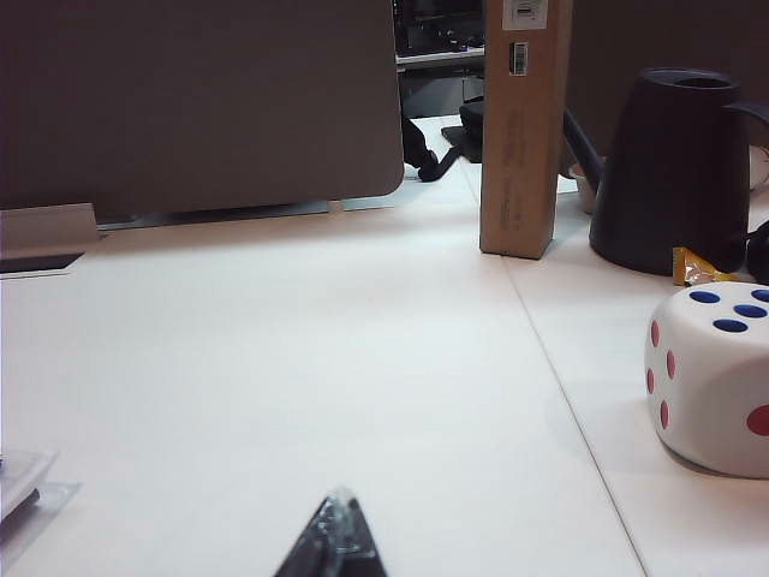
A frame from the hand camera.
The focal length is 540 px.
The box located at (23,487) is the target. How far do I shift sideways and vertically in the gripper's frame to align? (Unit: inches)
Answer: left: 7.9 inches, down: 6.9 inches
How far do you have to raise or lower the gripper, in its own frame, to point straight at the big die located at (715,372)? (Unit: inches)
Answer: down: 3.8 inches
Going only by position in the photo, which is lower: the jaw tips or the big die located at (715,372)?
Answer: the jaw tips
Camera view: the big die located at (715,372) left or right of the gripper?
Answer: right
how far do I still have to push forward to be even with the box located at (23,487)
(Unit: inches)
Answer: roughly 5.4 inches
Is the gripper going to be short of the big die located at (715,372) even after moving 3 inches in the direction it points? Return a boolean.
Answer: true
